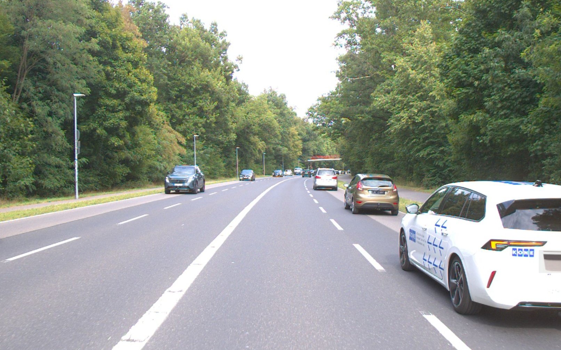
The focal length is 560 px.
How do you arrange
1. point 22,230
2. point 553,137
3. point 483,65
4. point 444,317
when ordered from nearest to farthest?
point 444,317
point 22,230
point 553,137
point 483,65

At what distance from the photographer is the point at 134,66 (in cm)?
3994

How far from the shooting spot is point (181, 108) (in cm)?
7276

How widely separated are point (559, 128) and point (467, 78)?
7214 millimetres

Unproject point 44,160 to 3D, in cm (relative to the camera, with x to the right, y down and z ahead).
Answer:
(-1397, -84, 3309)

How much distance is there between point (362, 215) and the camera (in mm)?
20006

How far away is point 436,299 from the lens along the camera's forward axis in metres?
6.95

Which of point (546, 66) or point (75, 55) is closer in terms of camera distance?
point (546, 66)

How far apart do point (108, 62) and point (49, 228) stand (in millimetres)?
26089

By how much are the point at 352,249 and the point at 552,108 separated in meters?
14.7

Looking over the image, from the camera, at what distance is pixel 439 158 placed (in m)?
41.2

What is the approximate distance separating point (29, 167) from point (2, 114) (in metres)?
3.47

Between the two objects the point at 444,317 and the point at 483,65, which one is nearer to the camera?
the point at 444,317

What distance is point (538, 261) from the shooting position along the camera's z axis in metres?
4.89

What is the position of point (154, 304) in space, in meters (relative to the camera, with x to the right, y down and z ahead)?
(-1.46, 1.43, 6.50)

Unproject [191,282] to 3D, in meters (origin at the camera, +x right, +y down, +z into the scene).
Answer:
(-1.22, 1.42, 7.75)

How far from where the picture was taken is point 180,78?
7093cm

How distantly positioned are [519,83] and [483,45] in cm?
359

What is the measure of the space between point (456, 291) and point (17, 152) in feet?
84.4

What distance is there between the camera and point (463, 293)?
634cm

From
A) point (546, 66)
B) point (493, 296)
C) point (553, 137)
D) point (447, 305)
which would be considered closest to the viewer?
point (493, 296)

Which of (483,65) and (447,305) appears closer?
(447,305)

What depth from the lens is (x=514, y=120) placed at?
81.4 ft
